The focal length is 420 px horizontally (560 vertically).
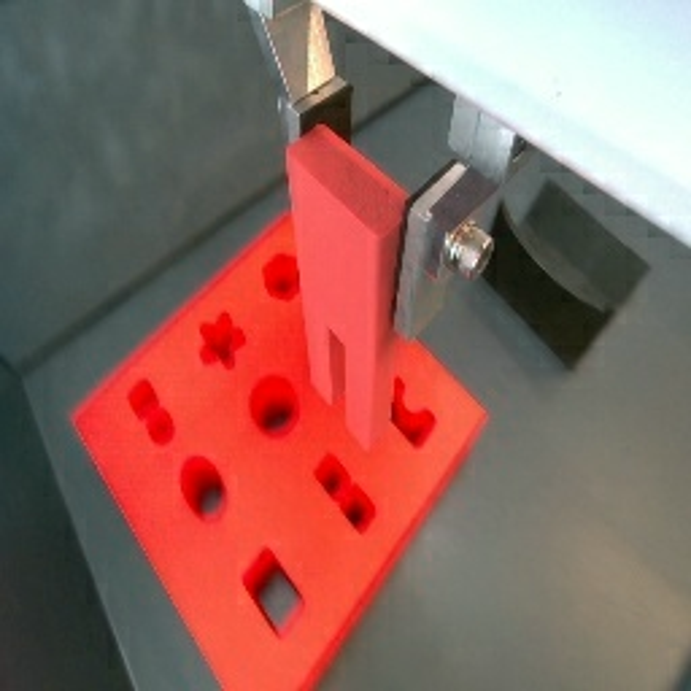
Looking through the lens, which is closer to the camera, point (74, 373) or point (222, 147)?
point (74, 373)

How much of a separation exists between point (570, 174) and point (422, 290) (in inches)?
18.98

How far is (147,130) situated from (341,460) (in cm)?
31.5

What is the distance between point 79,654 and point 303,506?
163 mm

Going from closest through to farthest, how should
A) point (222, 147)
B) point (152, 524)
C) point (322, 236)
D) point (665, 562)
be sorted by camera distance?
point (322, 236) < point (152, 524) < point (665, 562) < point (222, 147)

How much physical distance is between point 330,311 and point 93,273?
356 mm

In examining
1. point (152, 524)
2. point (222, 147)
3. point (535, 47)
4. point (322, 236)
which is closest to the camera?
point (535, 47)

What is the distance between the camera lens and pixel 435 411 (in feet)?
1.075

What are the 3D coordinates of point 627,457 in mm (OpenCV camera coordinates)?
(253, 71, 365)

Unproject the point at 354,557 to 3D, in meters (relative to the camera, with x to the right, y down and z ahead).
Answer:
(0.012, 0.106, 0.286)

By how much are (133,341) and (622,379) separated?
46.8 cm

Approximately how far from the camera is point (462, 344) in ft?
1.346

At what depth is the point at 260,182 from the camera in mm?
480

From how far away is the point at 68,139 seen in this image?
0.390 m

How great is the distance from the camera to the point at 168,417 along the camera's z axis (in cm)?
33.2

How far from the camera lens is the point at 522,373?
39.8 centimetres

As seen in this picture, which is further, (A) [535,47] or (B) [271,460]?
(B) [271,460]

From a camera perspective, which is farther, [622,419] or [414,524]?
[622,419]

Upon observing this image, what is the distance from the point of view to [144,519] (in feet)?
0.970

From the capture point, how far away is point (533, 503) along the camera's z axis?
13.76 inches

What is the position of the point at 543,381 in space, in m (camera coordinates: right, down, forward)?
(0.194, 0.023, 0.394)

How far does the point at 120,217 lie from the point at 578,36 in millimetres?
438

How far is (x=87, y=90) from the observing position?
15.43 inches
